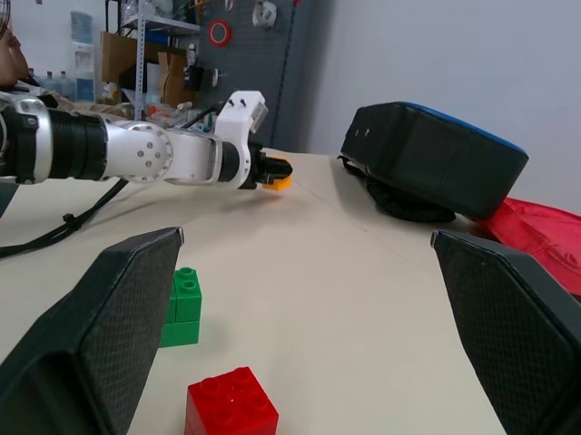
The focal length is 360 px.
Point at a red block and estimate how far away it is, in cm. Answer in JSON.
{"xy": [229, 403], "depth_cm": 16.3}
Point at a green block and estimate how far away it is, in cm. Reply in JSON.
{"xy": [184, 333], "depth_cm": 23.9}
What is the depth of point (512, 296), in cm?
6.8
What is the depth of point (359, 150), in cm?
62.8
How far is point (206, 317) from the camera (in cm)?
27.1
